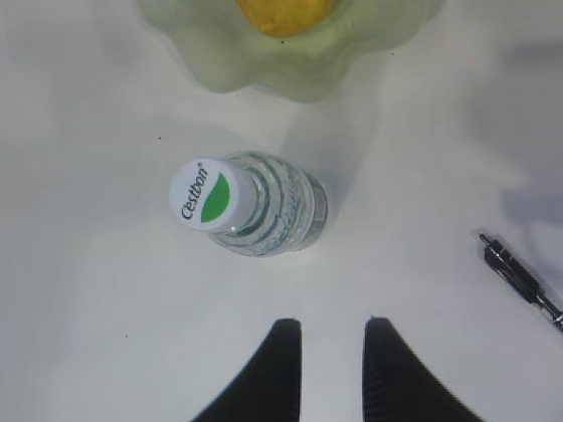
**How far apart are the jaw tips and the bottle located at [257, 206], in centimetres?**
11.4 centimetres

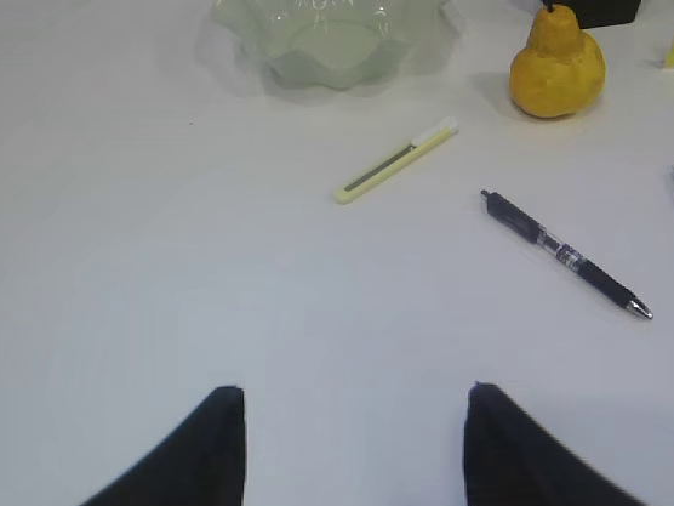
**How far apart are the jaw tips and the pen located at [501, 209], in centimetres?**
34.6 centimetres

